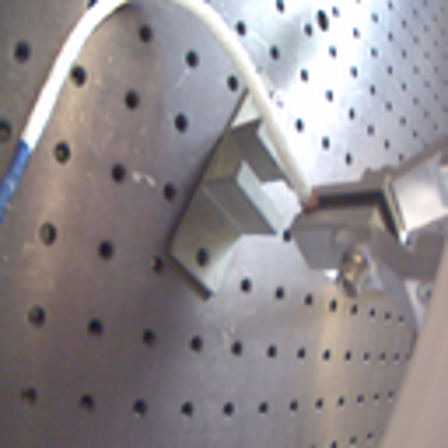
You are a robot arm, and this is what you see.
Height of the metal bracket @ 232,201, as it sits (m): 0.029
